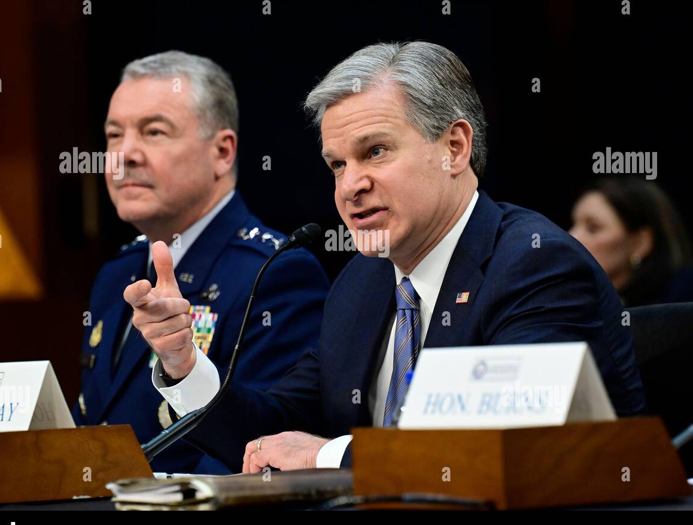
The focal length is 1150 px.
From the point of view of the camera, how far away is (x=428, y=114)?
228 cm

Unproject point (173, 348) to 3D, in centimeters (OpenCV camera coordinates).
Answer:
(-32, 16, 216)

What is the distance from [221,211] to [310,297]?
17.3 inches

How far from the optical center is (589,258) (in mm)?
2088

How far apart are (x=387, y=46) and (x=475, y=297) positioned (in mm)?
576

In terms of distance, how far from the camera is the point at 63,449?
1744mm

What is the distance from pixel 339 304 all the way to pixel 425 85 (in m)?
0.51

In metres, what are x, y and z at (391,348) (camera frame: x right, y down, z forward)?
(0.09, 0.17, 2.29)

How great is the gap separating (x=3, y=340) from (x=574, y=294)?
3188mm

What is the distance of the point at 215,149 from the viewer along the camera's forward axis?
10.5 ft

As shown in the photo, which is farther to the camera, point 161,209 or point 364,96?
point 161,209

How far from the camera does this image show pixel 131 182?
312 centimetres

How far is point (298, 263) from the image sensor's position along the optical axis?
112 inches

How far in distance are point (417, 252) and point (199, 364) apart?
1.59 feet

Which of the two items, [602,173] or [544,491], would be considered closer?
[544,491]

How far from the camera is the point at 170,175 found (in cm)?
309

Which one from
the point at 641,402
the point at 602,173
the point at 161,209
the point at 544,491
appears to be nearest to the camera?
the point at 544,491

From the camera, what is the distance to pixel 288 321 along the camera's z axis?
9.10 feet

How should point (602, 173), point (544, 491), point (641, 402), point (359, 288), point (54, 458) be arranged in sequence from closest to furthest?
1. point (544, 491)
2. point (54, 458)
3. point (641, 402)
4. point (359, 288)
5. point (602, 173)

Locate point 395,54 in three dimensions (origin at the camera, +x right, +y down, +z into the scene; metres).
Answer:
(0.10, -0.42, 2.31)

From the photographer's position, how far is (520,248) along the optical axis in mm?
2079

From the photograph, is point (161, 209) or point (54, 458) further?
point (161, 209)

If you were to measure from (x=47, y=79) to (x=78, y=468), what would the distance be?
3458mm
